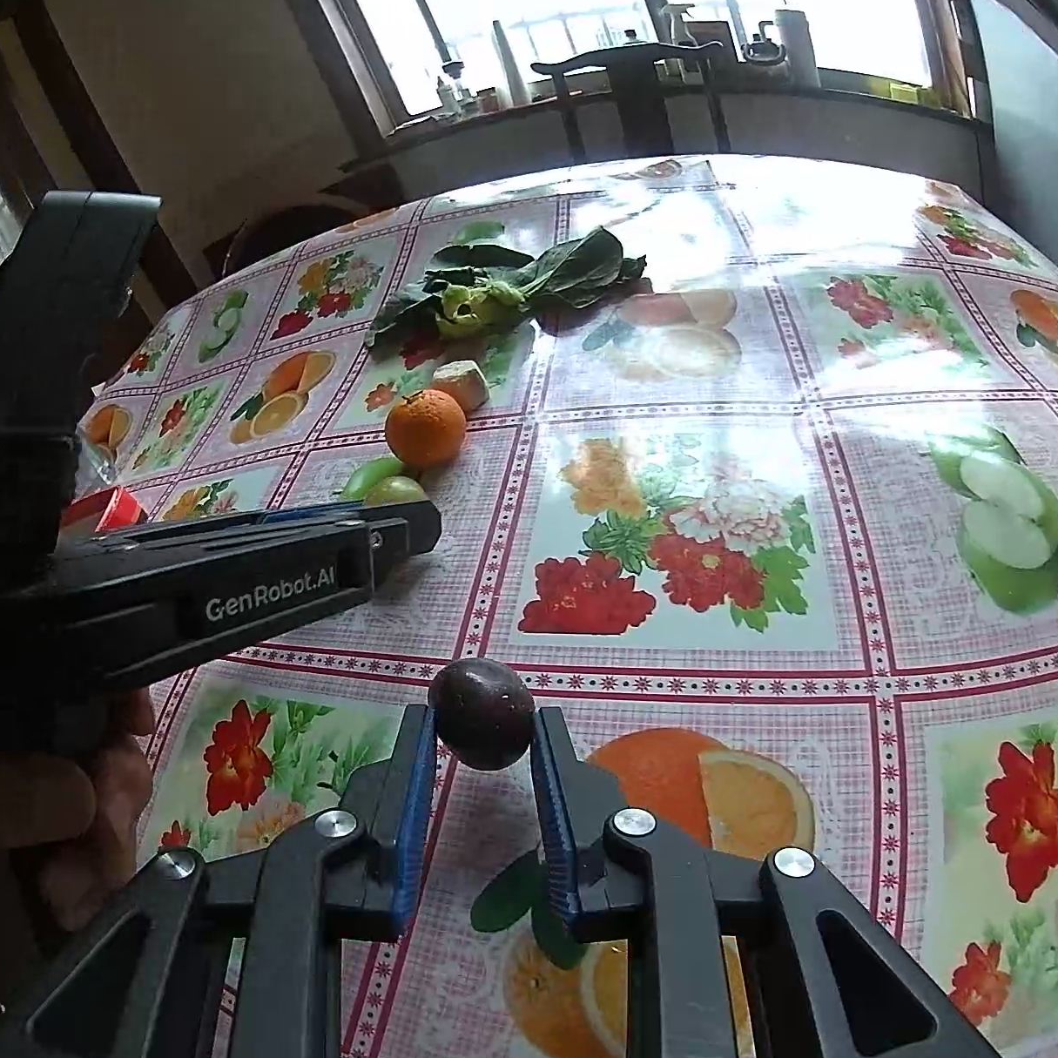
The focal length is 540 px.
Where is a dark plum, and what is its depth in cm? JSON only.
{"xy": [481, 714], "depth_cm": 11.5}
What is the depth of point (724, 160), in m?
0.30
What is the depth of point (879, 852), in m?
0.09
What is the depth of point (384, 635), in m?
0.18
